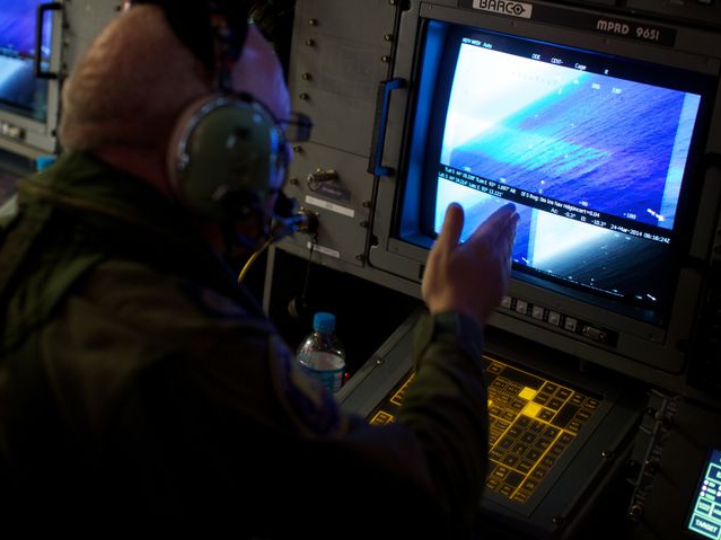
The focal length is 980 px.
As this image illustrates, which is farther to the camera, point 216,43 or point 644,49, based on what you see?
point 644,49

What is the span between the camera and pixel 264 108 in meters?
1.52

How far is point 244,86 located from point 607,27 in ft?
3.05

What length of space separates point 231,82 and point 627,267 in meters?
1.13

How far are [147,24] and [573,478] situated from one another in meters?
1.40

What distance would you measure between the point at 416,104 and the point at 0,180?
6.33ft

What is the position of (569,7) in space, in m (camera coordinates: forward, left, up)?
(2.14, -0.46, 0.58)

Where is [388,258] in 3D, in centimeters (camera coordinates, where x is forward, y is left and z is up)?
(255, -7, 3)

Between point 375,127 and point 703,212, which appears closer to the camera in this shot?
point 703,212

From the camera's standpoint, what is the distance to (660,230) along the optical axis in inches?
84.0

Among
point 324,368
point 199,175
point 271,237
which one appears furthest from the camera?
point 324,368

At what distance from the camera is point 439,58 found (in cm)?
243

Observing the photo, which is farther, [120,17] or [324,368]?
[324,368]

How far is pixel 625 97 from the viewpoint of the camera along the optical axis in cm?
213

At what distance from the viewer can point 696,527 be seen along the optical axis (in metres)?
2.13

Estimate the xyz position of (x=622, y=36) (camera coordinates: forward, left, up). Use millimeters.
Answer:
(2073, -555, 495)

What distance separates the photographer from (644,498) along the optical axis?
7.21 ft

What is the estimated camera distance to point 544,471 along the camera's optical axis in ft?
7.41

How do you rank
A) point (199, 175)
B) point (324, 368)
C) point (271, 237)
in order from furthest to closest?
point (324, 368)
point (271, 237)
point (199, 175)

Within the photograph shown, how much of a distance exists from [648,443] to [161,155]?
1.33m

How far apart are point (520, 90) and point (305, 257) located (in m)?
0.79

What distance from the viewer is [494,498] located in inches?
87.2

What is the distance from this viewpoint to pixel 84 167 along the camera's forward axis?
145cm
